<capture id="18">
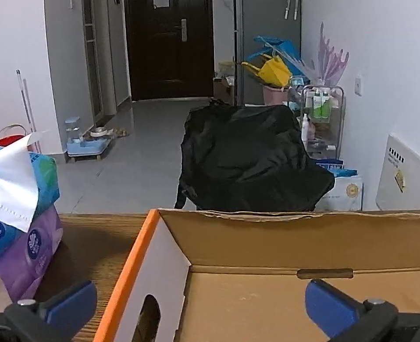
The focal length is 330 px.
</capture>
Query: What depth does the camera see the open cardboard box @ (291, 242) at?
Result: About 0.28 metres
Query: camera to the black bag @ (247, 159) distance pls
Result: About 1.33 metres
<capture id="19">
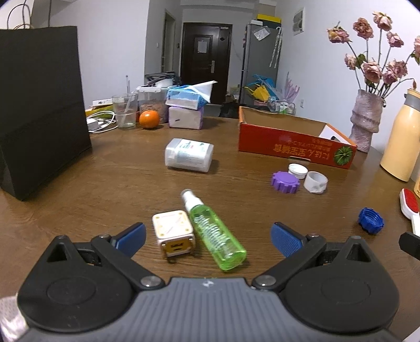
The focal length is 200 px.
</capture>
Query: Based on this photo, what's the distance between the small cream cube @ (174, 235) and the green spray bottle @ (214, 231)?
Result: About 0.04 metres
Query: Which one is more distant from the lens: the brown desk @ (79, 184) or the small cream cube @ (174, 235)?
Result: The brown desk
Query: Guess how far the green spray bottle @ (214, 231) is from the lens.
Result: About 0.21 metres
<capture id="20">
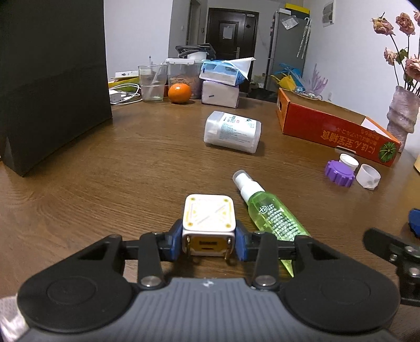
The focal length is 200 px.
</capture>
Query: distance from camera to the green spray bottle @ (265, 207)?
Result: About 0.16 metres
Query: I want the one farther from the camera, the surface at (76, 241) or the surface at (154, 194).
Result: The surface at (154, 194)
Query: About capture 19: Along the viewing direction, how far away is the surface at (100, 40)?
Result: About 2.07 metres
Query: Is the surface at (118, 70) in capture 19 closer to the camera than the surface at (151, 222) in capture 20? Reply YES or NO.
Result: NO
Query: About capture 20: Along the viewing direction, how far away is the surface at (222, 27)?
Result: About 3.59 metres
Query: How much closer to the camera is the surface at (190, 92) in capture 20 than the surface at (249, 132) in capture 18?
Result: 0.83 metres
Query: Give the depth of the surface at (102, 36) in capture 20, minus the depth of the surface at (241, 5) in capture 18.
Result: -2.16 metres
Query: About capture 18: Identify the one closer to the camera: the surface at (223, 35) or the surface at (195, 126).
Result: The surface at (195, 126)
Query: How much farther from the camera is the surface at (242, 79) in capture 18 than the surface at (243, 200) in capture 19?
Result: 2.42 metres
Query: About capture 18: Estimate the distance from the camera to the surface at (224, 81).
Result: About 3.87 metres
